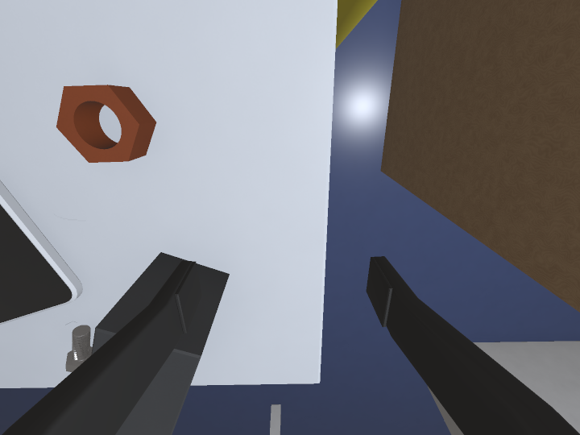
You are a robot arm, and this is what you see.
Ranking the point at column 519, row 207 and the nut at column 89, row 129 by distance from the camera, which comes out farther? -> The point at column 519, row 207.
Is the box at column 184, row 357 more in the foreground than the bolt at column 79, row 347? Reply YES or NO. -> YES.
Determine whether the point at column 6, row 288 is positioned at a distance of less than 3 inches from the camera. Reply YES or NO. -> NO.
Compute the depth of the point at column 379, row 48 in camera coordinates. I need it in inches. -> 30.7 inches.
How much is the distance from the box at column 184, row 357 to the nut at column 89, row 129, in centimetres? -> 11.4 centimetres.
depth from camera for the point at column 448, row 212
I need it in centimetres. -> 53.2 centimetres.
